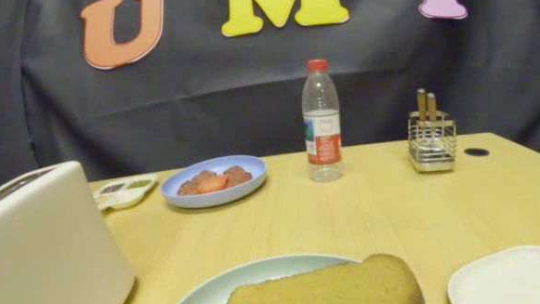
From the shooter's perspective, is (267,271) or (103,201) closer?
(267,271)

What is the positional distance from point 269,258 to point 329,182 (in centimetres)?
26.8

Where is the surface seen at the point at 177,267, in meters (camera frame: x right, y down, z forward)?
(-0.120, 0.153, 0.326)

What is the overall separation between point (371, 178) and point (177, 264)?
1.154 feet

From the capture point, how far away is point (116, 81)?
0.801 m

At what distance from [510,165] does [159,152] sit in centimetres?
88.7

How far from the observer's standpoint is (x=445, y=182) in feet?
1.398

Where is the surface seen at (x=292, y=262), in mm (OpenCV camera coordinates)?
(18, 122, 272)

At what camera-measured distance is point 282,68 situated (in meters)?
0.802

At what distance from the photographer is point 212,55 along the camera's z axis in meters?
0.798

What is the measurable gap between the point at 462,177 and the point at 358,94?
45.2 centimetres

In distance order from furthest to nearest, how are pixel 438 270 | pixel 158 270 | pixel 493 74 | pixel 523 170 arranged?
1. pixel 493 74
2. pixel 523 170
3. pixel 158 270
4. pixel 438 270

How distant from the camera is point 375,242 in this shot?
30.8 cm

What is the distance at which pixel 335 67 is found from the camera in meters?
0.796

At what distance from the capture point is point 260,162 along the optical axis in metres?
0.595

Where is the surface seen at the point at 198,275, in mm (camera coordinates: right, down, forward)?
(-87, 153, 303)

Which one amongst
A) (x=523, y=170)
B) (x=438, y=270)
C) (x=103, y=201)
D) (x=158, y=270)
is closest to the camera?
(x=438, y=270)

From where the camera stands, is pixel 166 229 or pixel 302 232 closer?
pixel 302 232

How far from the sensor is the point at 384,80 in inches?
31.34

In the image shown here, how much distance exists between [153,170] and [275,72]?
0.478 metres

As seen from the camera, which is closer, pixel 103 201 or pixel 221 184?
pixel 221 184

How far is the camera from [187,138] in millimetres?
841
